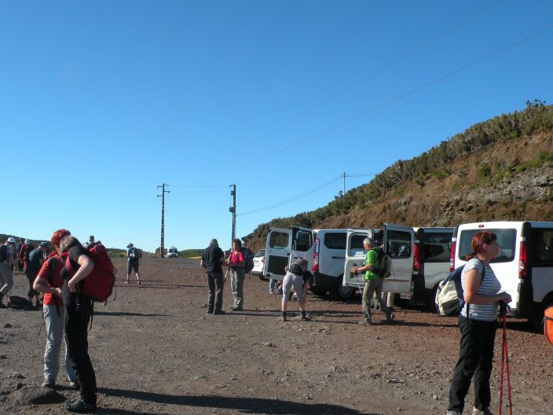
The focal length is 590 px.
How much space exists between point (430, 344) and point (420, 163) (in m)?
30.5

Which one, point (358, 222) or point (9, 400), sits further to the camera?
point (358, 222)

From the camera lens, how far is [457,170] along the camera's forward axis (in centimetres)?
3399

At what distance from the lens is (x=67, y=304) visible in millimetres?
5540

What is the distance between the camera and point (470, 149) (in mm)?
35573

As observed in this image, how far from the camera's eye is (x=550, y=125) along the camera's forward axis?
98.1 feet

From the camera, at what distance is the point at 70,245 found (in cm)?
580

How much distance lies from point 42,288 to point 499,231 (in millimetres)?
8535

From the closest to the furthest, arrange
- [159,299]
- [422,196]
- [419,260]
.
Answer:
[419,260] < [159,299] < [422,196]

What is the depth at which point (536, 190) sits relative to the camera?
26084 mm

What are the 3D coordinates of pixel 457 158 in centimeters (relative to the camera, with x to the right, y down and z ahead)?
(1071, -288, 3596)

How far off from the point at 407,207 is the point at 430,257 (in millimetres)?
20761

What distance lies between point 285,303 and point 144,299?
6.32 metres

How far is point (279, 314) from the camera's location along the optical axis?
45.5 feet

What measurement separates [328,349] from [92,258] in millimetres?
4778

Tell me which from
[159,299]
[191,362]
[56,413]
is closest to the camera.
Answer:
[56,413]

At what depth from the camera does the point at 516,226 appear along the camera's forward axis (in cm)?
1106

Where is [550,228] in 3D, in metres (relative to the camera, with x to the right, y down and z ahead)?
(5.14, 0.40, 11.43)

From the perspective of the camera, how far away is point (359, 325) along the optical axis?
12.1 meters

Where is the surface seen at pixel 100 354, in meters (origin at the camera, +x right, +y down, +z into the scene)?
(-2.55, 2.13, 8.44)

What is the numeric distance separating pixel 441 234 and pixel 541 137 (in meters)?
17.6

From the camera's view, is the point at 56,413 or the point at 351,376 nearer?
the point at 56,413
